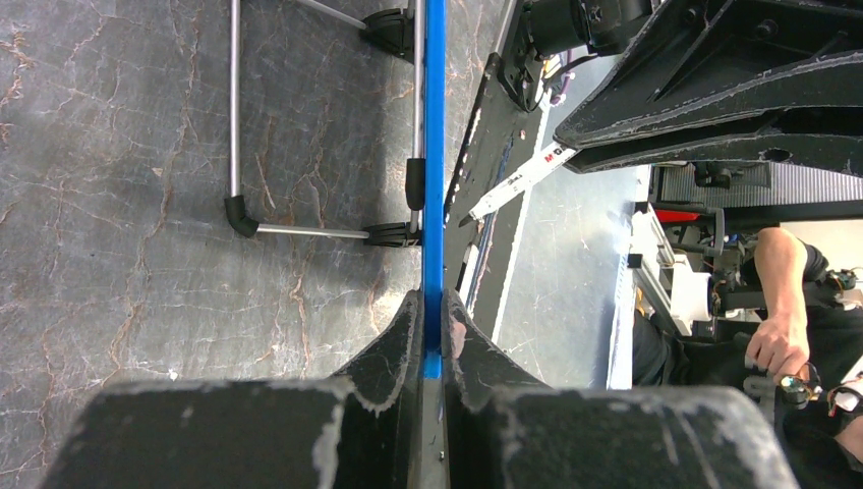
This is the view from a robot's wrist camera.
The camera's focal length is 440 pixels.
How far are the pincers' tips from the marker? Report lengths in cm. Digits only. Answer: 8.8
